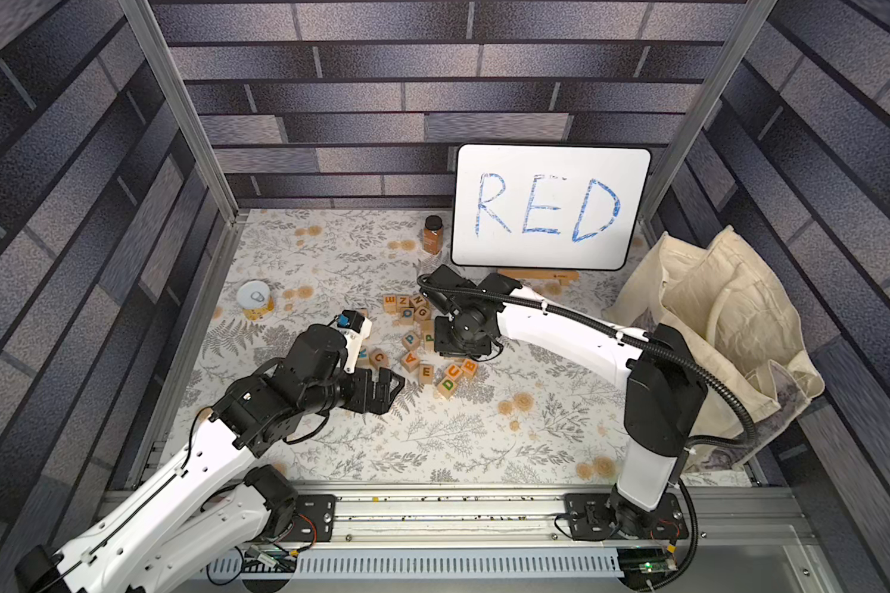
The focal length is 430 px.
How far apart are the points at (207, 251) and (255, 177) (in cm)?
23.8
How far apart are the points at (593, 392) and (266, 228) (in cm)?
91.4
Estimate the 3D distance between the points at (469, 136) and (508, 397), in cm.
62.9
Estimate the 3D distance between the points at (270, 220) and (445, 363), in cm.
64.4
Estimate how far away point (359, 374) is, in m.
0.649
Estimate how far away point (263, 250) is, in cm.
114.9
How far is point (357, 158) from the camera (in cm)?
114.2
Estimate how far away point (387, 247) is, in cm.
115.2
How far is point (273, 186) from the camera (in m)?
1.210
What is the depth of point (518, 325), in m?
0.568
